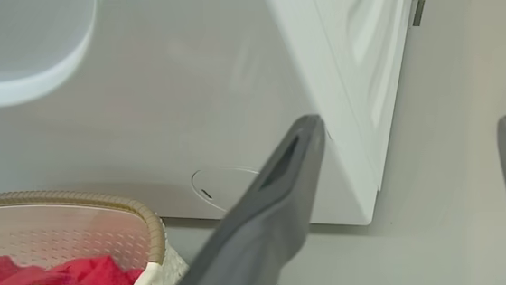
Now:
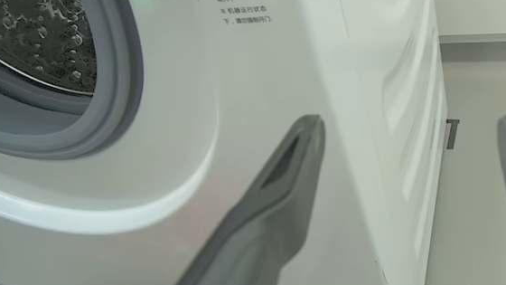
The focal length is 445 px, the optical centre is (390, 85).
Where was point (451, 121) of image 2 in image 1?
out of view
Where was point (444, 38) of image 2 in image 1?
out of view
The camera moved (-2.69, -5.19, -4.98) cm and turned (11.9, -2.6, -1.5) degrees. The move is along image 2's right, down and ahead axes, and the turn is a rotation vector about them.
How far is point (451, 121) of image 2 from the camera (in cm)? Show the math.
Same point in image 1: out of view, so can't triangulate
Depth ≈ 78.1 cm
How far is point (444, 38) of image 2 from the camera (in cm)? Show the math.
Same point in image 1: out of view, so can't triangulate
Depth ≈ 90.3 cm
